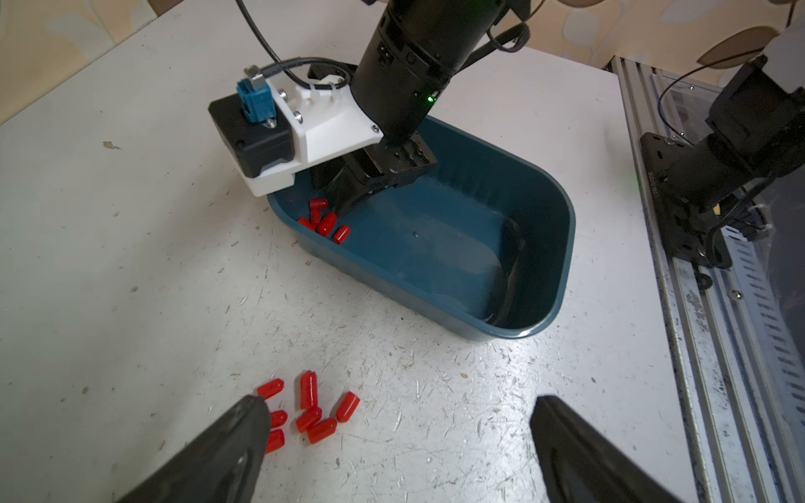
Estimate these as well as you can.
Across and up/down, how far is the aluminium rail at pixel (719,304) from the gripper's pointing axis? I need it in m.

right 0.335 m, down 0.095 m

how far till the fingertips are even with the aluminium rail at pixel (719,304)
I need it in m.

0.176 m

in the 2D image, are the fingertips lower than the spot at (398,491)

no

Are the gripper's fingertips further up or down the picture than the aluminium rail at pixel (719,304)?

down

